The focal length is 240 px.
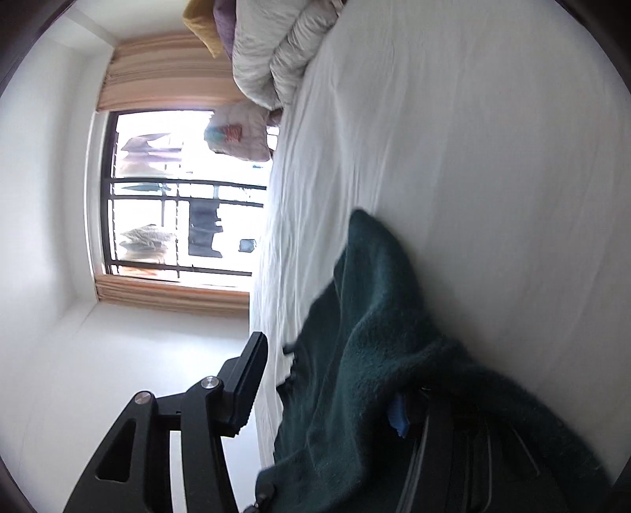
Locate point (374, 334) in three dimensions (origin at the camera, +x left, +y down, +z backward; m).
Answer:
(-0.029, 0.030, -0.110)

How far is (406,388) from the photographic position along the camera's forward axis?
0.077m

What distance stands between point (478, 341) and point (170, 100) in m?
2.794

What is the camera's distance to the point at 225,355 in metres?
2.071

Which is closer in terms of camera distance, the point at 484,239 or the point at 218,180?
the point at 484,239

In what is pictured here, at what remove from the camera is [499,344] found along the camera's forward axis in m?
0.075

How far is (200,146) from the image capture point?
2.196 m

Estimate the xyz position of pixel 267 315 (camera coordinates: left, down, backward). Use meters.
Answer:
(0.143, 0.135, -0.715)

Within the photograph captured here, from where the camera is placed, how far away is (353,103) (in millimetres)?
249

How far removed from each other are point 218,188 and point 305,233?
2.471 meters

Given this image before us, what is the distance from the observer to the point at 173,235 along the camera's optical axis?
2.486 metres

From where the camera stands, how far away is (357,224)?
0.191 m

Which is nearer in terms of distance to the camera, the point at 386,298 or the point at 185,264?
the point at 386,298

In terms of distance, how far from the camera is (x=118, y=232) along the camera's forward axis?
2.217 metres

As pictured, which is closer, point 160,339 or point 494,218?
point 494,218

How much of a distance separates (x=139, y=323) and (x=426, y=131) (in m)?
2.757

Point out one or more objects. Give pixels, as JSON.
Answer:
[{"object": "barred window", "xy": [177, 197]}]

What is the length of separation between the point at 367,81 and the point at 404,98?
10.6cm
